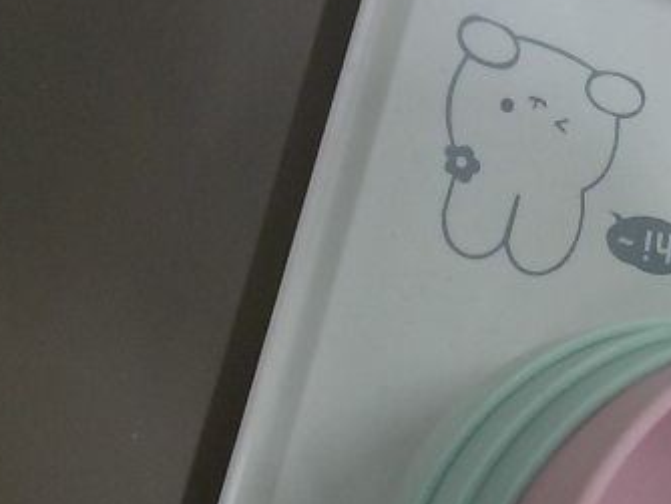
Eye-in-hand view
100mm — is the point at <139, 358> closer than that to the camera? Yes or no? no
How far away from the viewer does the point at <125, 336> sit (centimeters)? 23.6
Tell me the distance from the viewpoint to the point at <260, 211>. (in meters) 0.242
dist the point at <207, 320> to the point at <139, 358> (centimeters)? 1.9
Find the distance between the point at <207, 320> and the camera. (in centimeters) 24.0
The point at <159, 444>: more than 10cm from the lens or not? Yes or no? yes
